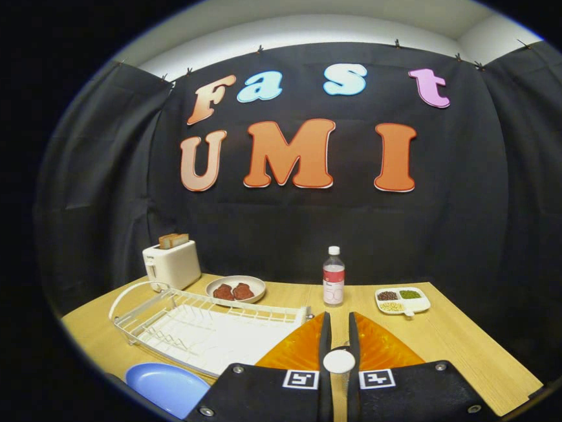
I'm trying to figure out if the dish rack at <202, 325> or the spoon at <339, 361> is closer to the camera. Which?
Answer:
The spoon.
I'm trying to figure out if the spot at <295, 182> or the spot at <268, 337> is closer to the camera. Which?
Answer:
The spot at <268, 337>.
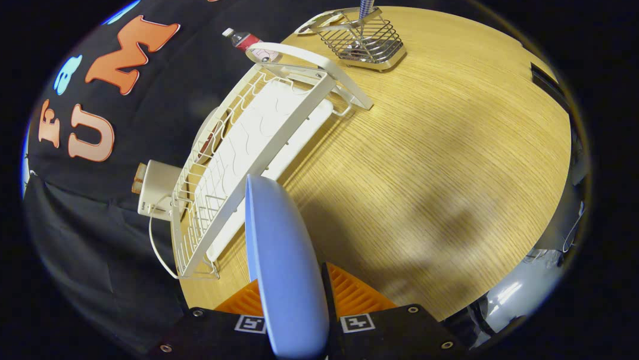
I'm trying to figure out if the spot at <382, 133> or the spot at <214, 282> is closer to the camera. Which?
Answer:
The spot at <382, 133>.
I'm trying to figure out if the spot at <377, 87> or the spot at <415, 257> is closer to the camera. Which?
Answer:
The spot at <415, 257>.
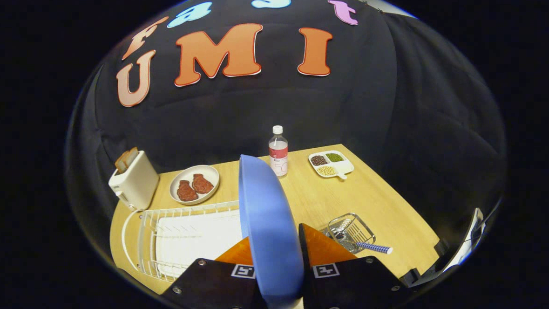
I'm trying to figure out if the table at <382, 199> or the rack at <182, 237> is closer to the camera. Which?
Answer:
The rack.
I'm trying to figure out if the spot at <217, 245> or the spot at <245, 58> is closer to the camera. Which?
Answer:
The spot at <217, 245>.
